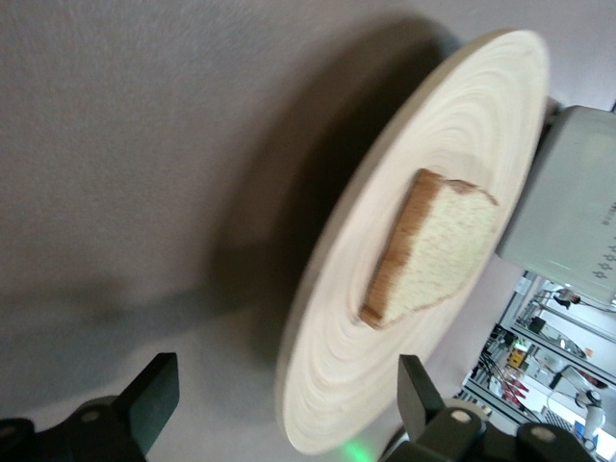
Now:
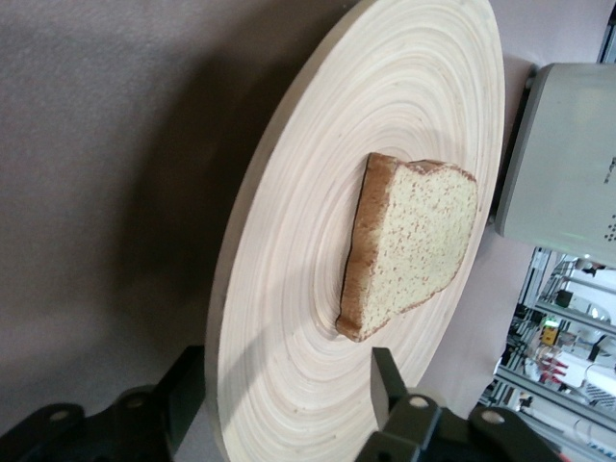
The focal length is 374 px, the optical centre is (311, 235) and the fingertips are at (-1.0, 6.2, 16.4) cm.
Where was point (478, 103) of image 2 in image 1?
[514, 138]
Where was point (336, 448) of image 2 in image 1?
[340, 420]
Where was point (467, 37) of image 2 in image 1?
[521, 81]
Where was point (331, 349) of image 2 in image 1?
[351, 333]
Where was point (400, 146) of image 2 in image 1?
[444, 166]
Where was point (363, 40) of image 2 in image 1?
[450, 80]
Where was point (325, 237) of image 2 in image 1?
[372, 235]
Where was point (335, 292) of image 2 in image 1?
[366, 283]
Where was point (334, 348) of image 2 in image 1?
[354, 333]
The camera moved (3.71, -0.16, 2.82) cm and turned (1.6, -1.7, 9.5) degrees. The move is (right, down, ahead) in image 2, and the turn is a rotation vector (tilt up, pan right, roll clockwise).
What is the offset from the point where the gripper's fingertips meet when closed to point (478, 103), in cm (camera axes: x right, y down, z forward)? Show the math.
In image 1: (514, 138)
Lens distortion: small
Without the rotation = (514, 138) rotated by (-1.6, 1.7, -9.5) degrees = (509, 114)
Shift in x = 509 - 478 = 31 px
Pixels from centre = 509 - 311 = 198 px
Depth = (focal length · move right - pixels from centre · move ahead) / shift = (374 · 3.71 - 198 · 2.82) / 31 = (1387.54 - 558.36) / 31 = 829.18 / 31 = 26.7 cm
Right of the camera = (x - centre x) · depth / focal length = (478 - 311) · 26.7 / 374 = 11.9 cm
Down from the camera = (y - centre y) · depth / focal length = (103 - 235) · 26.7 / 374 = -9.4 cm
From the fingertips = (right, down, depth) - fingertips = (11.9, -9.4, 26.7) - (-1.0, 6.2, 16.4) = (12.9, -15.6, 10.3) cm
Would the fingertips close on that exact spot? no
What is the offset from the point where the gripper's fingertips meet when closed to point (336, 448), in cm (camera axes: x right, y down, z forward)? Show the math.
In image 1: (340, 420)
Lens distortion: small
Without the rotation = (340, 420) rotated by (-1.6, 1.7, -9.5) degrees = (383, 425)
Shift in x = 383 - 336 = 47 px
Pixels from centre = 383 - 311 = 72 px
Depth = (focal length · move right - pixels from centre · move ahead) / shift = (374 · 3.71 - 72 · 2.82) / 47 = (1387.54 - 203.04) / 47 = 1184.5 / 47 = 25.2 cm
Right of the camera = (x - centre x) · depth / focal length = (336 - 311) · 25.2 / 374 = 1.7 cm
Down from the camera = (y - centre y) · depth / focal length = (448 - 235) · 25.2 / 374 = 14.4 cm
From the fingertips = (right, down, depth) - fingertips = (1.7, 14.4, 25.2) - (-1.0, 6.2, 16.4) = (2.7, 8.2, 8.8) cm
Would the fingertips close on that exact spot? no
